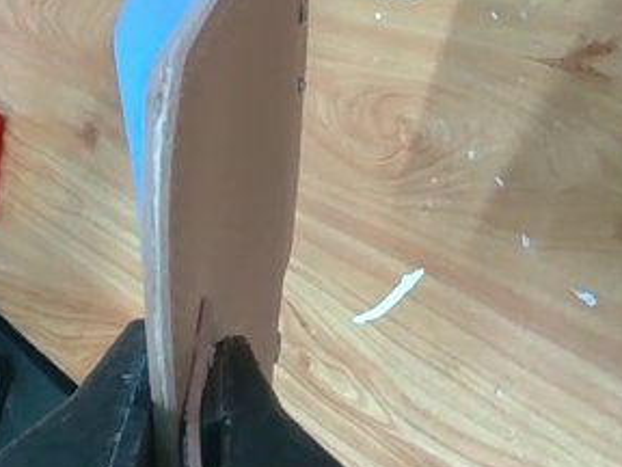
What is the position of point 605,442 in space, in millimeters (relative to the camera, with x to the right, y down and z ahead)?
(81, 58, 266)

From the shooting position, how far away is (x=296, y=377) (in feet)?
1.140

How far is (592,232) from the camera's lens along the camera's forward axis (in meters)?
0.275

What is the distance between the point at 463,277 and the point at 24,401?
0.896 feet

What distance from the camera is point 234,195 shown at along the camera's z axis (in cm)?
13.6

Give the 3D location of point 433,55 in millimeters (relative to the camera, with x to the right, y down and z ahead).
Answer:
(40, -60, 320)

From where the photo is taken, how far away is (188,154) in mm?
119

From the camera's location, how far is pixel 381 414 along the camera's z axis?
32.0 centimetres

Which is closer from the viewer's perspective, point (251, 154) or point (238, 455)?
point (238, 455)

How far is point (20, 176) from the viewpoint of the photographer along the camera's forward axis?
1.657 ft

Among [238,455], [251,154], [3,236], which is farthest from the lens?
[3,236]

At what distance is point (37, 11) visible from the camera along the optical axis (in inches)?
20.09

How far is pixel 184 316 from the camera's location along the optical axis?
119 mm

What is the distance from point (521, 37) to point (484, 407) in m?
0.116

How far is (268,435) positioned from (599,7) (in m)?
0.219

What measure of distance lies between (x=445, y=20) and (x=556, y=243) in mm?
87

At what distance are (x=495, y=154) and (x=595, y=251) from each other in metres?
0.046

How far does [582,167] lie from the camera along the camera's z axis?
279 millimetres

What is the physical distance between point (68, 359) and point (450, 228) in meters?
0.232

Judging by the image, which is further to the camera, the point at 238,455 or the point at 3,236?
the point at 3,236

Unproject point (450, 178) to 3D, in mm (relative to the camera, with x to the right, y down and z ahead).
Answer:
(45, -18, 310)

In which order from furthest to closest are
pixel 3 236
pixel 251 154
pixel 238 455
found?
pixel 3 236, pixel 251 154, pixel 238 455
